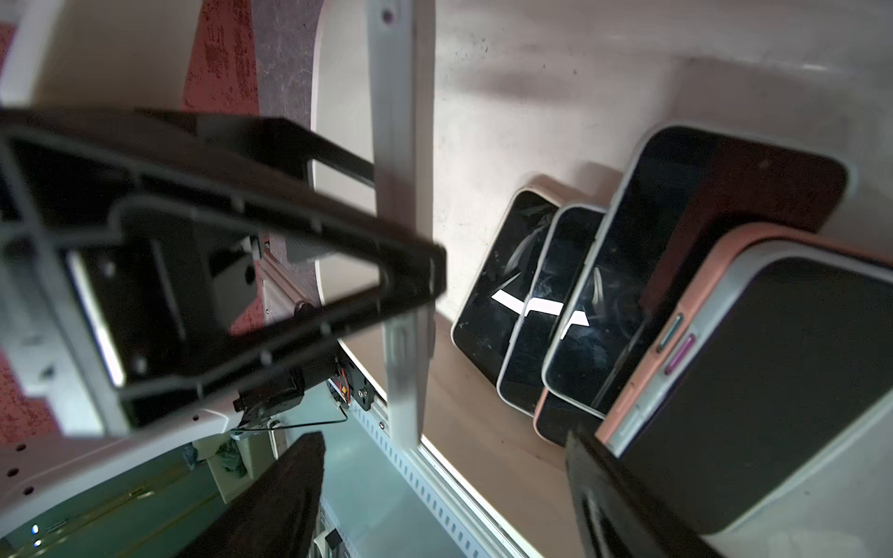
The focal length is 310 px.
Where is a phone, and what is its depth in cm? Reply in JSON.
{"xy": [575, 223], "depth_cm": 18.0}
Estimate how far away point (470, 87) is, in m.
0.234
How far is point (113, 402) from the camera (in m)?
0.076
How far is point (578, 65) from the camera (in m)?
0.183
